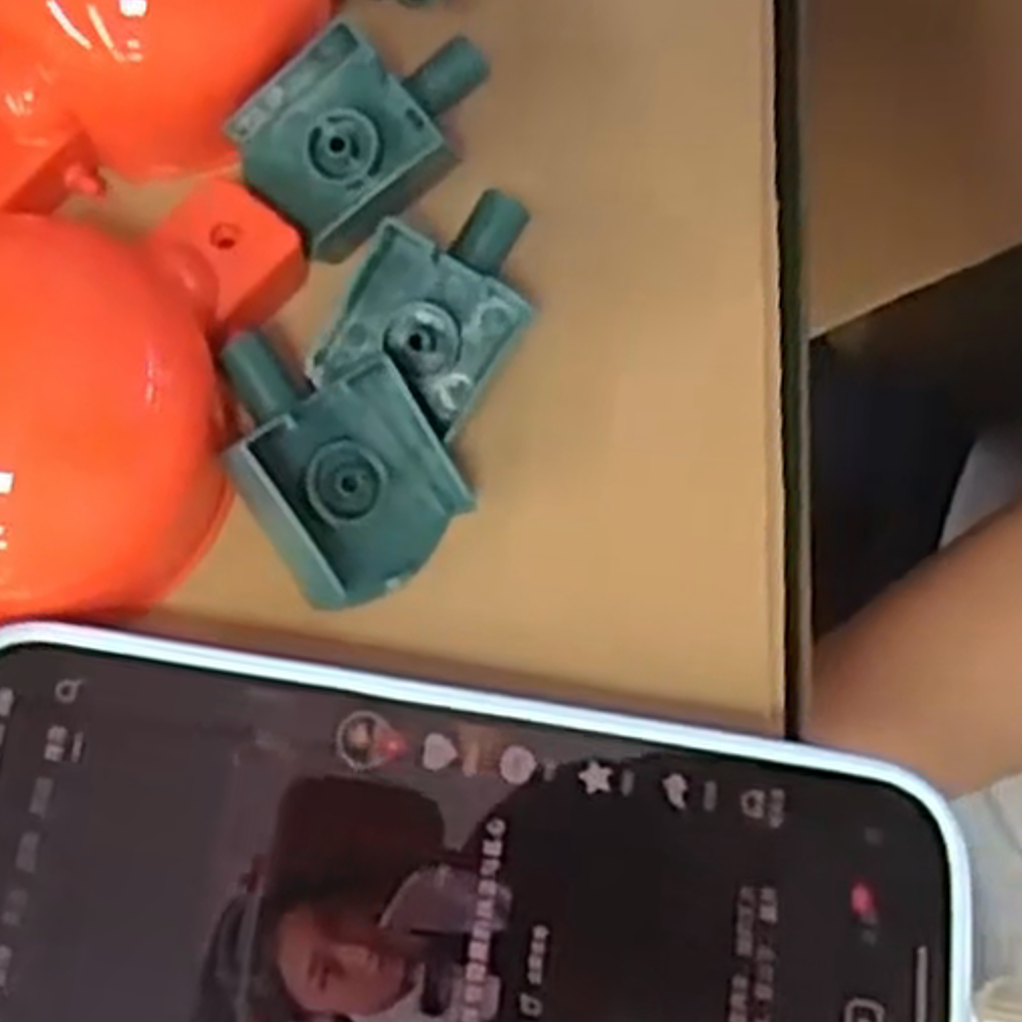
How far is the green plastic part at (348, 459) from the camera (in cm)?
23.5
